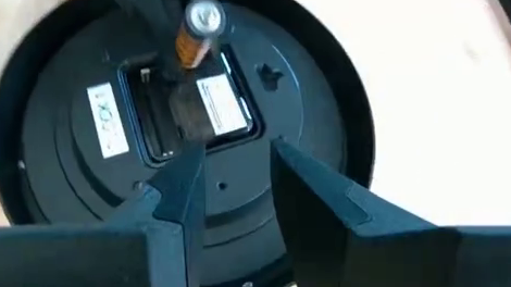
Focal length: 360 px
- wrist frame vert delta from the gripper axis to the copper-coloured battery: 3.6 cm up
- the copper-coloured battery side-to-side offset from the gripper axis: 1.3 cm left
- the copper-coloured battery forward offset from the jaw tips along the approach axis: 2.5 cm
